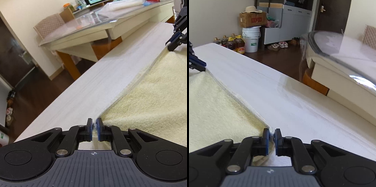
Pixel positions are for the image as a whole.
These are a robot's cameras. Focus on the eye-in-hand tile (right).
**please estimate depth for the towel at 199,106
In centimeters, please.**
roughly 19.5 centimeters

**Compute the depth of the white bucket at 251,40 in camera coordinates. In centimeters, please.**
roughly 192.2 centimeters

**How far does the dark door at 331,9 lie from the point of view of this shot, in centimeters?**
roughly 250.3 centimeters

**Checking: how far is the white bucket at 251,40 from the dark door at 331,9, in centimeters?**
roughly 224.1 centimeters

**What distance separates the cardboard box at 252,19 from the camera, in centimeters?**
roughly 172.1 centimeters

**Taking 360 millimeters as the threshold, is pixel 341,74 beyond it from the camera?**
nope

